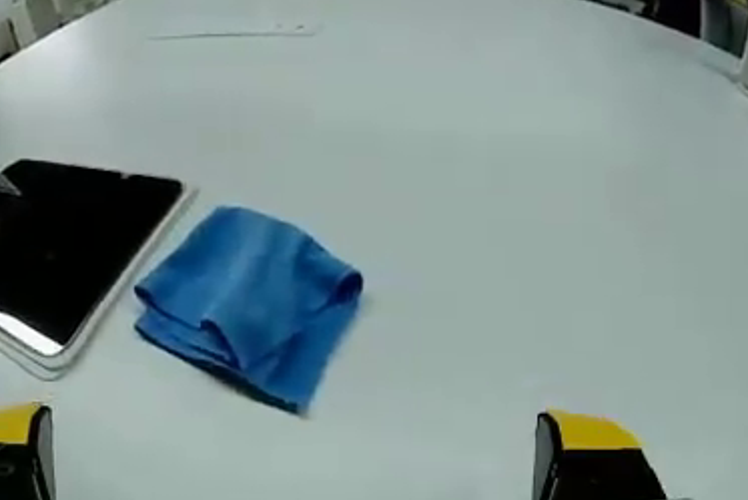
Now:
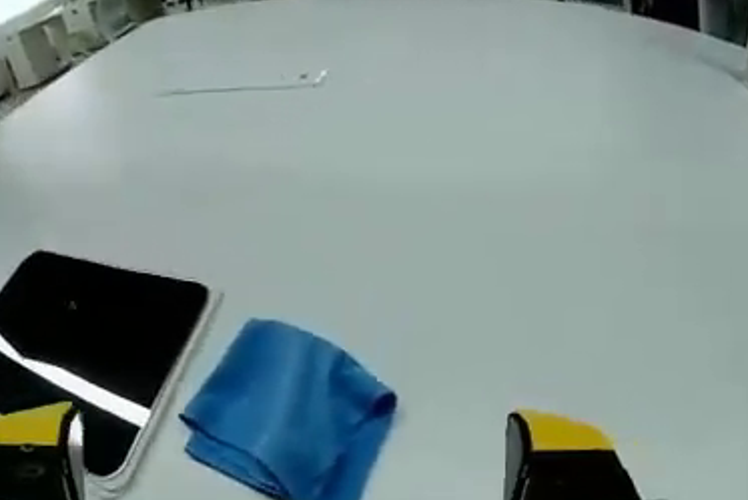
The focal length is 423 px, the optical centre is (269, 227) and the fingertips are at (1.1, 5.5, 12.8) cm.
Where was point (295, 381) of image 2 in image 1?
[256, 261]
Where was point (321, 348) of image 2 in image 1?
[287, 232]
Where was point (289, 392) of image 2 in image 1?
[249, 271]
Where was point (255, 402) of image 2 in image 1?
[212, 279]
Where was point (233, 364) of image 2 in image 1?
[195, 244]
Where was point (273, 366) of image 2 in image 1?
[235, 247]
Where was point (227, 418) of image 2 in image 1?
[181, 293]
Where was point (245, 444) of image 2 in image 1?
[196, 317]
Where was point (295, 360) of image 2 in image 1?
[259, 242]
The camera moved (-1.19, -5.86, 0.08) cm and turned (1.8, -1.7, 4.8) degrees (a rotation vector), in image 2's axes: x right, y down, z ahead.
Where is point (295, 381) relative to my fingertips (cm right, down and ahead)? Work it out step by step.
Same point in image 1: (256, 261)
Lens distortion: too large to triangulate
Depth ≈ 21.4 cm
Right of the camera ≈ 1.4 cm
Down from the camera ≈ 8.2 cm
From the fingertips = (right, down, depth) − fingertips = (1.4, 8.2, 21.4) − (1.1, 5.5, 12.8) = (0.3, 2.7, 8.6) cm
Between the fingers? no
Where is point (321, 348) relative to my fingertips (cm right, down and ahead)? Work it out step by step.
Same point in image 1: (287, 232)
Lens distortion: small
With the camera's turn undone = (287, 232) rotated by (-1.8, 1.7, -4.8) degrees = (301, 243)
Shift in y = 243 − 348 = -105 px
Pixels from centre = 243 − 227 = 16 px
Depth = (focal length × move down − pixels from centre × move ahead) / shift = (423 × (-5.86) − 16 × 0.08) / (-105) = (-2478.78 − 1.28) / (-105) = -2480.06 / (-105) = 23.6 cm
Right of the camera ≈ 3.0 cm
Down from the camera ≈ 7.0 cm
From the fingertips = (right, down, depth) − fingertips = (3.0, 7.0, 23.6) − (1.1, 5.5, 12.8) = (1.9, 1.5, 10.8) cm
Between the fingers? no
